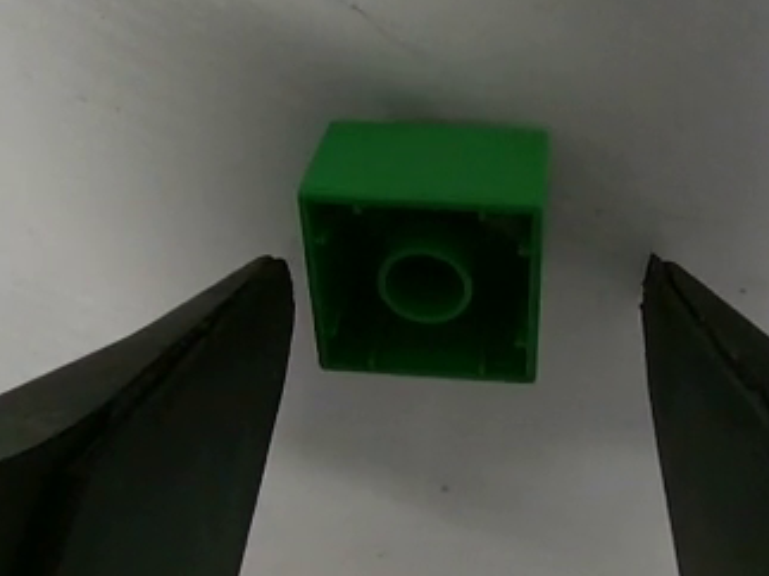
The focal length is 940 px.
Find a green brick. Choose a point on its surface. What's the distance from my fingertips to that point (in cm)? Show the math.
Where the fingertips would meet: pixel (465, 279), depth ≈ 14.9 cm
Green brick: pixel (417, 210), depth ≈ 12.7 cm
Ahead = object depth - fingertip depth = 12.7 - 14.9 = -2.2 cm
Right of the fingertips ≈ -0.6 cm
Down from the fingertips ≈ -1.2 cm
Straight-line distance = √(ahead² + right² + down²) = √((-2.2)² + (-0.6)² + (-1.2)²) = 2.6 cm
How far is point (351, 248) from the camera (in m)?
0.13
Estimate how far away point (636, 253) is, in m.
0.15
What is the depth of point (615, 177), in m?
0.14
